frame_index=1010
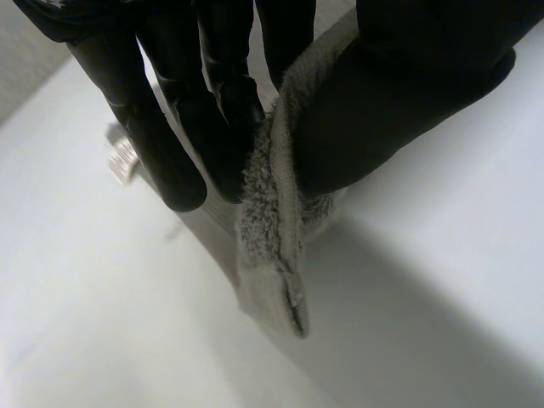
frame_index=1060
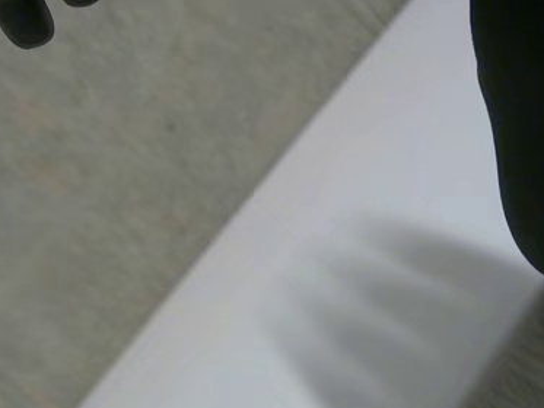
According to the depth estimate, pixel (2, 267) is 0.495 meters from the camera.
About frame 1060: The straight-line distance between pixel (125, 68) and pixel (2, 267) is 0.206 meters.
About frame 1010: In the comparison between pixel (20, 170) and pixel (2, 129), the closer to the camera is pixel (20, 170).
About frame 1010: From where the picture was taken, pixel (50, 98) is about 0.580 meters away.
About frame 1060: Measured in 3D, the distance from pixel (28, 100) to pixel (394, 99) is 0.305 meters.
